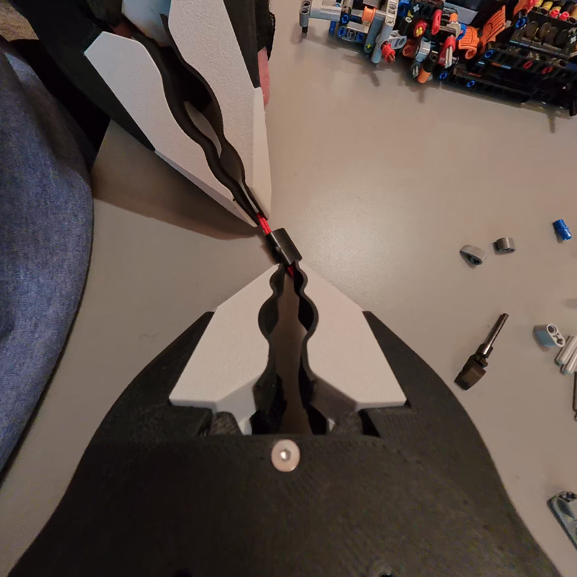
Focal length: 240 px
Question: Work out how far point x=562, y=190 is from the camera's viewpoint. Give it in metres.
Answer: Approx. 0.190 m

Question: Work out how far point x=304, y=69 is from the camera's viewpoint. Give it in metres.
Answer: Approx. 0.195 m

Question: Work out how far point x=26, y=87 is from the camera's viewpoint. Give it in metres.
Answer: Approx. 0.138 m

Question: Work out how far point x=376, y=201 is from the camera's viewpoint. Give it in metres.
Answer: Approx. 0.174 m

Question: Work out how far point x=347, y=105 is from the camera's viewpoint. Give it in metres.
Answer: Approx. 0.191 m

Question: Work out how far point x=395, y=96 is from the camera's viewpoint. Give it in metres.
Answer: Approx. 0.197 m

